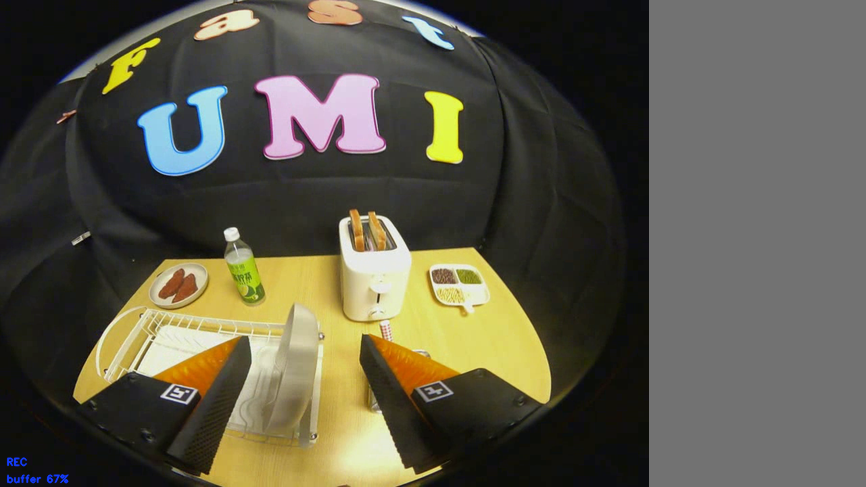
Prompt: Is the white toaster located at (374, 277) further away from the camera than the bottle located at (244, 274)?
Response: Nope.

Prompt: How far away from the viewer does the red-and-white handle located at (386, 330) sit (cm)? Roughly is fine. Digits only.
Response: 25

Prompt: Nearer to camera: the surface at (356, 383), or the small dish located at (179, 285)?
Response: surface at (356, 383)

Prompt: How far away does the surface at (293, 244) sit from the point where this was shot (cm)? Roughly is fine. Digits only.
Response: 70

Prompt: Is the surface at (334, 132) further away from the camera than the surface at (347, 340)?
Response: Yep.

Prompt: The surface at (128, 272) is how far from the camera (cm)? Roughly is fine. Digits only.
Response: 69

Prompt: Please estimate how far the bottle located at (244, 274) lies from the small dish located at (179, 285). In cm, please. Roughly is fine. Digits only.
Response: 26

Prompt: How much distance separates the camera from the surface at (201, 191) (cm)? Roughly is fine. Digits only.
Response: 57

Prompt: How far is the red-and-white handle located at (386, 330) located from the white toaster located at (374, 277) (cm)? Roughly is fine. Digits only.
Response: 12

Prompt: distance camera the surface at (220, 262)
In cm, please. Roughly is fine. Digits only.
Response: 65

